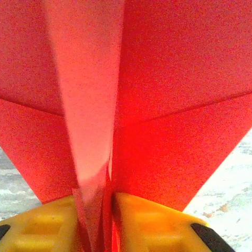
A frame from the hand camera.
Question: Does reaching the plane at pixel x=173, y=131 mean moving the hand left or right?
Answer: right

